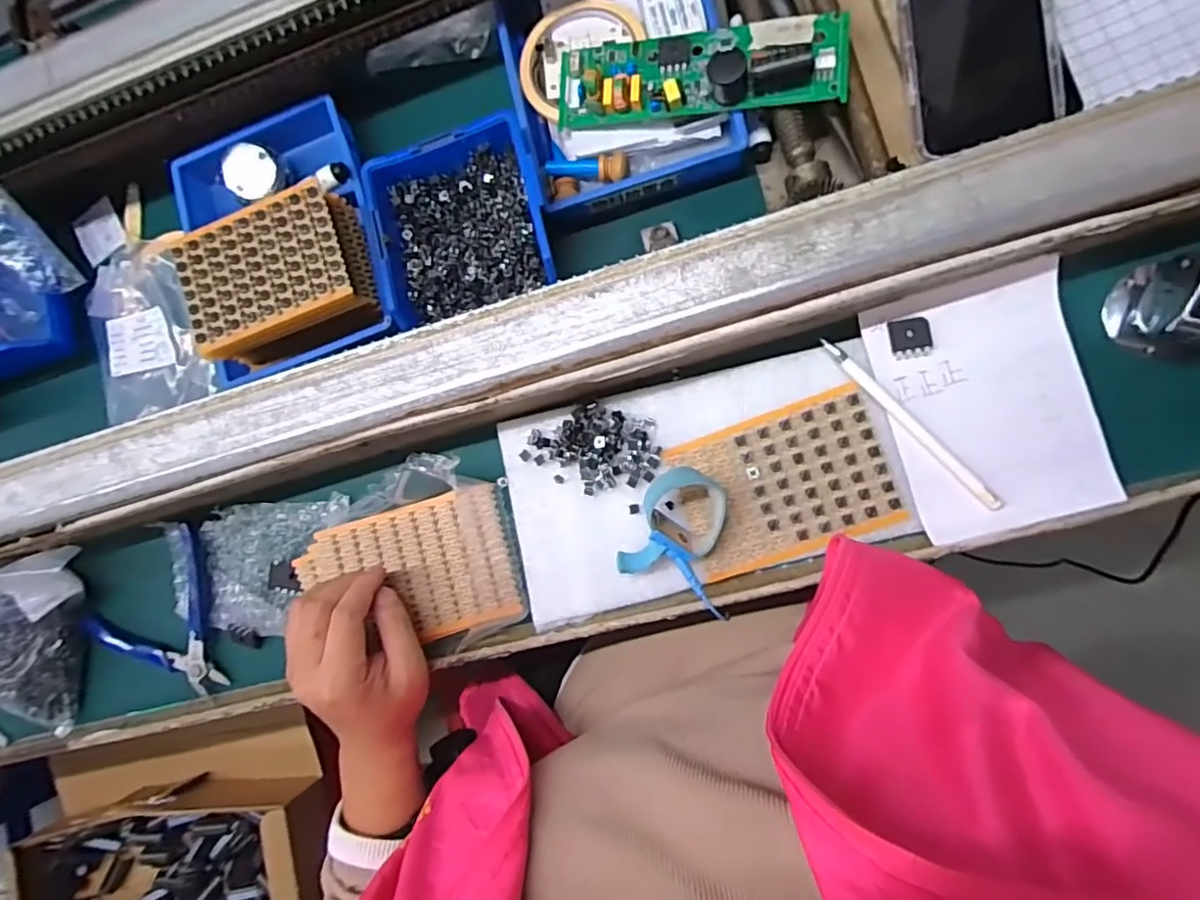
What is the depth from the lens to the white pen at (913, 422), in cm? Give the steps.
Edges: (820, 341), (1001, 508)
Real span across the view ≈ 14.4 cm
Span in pixels = √((1001 − 820)² + (508 − 341)²) = 246 px
Focal length ≈ 600 px
Distance = focal length × real span ÷ span in pixels = 600 × 14.4 ÷ 246 = 35.1 cm
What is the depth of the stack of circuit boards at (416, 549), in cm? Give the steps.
Edges: (303, 589), (512, 536)
Real span across the view ≈ 14.5 cm
Span in pixels = √((512 − 303)² + (589 − 536)²) = 216 px
Distance = focal length × real span ÷ span in pixels = 600 × 14.5 ÷ 216 = 40.3 cm
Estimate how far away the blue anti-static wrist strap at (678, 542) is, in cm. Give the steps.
Edges: (714, 480), (715, 617)
Real span across the view ≈ 8.2 cm
Span in pixels = √((715 − 714)² + (617 − 480)²) = 137 px
Distance = focal length × real span ÷ span in pixels = 600 × 8.2 ÷ 137 = 35.9 cm
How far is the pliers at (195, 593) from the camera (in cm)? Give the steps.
Edges: (195, 526), (195, 693)
Real span across the view ≈ 12.4 cm
Span in pixels = 693 − 526 = 167 px
Distance = focal length × real span ÷ span in pixels = 600 × 12.4 ÷ 167 = 44.6 cm
